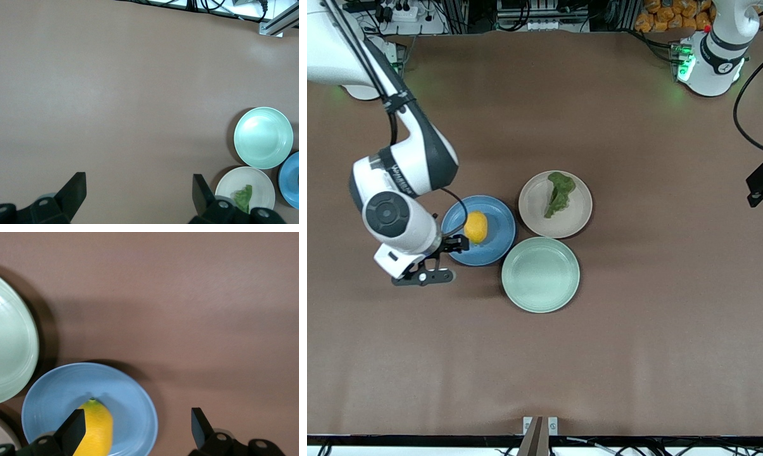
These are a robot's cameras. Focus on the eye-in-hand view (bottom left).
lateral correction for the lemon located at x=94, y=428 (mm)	61 left
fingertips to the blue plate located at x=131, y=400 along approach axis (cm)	11
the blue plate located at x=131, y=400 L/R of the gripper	left
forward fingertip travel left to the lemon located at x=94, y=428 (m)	0.06
